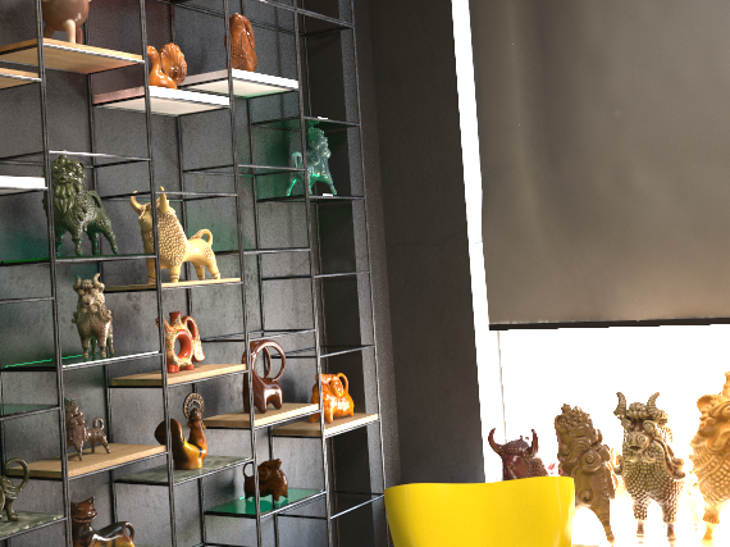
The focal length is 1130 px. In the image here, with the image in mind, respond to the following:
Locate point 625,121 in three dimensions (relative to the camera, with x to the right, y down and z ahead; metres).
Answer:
(1.11, -0.65, 4.89)

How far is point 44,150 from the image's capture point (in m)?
3.43

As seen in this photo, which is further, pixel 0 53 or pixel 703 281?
pixel 703 281

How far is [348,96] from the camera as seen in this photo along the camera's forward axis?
526 cm

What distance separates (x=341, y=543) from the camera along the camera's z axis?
5.34m

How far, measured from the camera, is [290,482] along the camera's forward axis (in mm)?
5000

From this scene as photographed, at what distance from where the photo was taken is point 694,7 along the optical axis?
187 inches

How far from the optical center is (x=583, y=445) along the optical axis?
436 cm

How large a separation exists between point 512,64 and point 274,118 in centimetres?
111

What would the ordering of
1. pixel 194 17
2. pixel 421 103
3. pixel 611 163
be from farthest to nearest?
pixel 421 103
pixel 611 163
pixel 194 17

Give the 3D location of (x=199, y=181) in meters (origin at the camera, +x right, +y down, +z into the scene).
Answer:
(-0.67, -0.37, 4.53)

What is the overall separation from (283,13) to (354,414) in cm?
186

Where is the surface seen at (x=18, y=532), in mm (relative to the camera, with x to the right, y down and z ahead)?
(-1006, 751, 3271)

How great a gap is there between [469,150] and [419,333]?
0.90 metres

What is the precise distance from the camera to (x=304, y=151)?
4.73 m

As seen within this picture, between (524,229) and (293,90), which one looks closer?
(293,90)

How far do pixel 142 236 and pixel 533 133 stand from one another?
197 cm

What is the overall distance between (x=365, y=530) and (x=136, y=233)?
1.92 meters

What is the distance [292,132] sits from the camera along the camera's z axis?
5160mm

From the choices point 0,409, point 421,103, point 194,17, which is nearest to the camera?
point 0,409

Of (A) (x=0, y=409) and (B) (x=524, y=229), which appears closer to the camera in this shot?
(A) (x=0, y=409)

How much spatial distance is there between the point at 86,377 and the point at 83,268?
0.38m

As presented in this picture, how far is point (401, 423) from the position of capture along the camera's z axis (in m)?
5.50
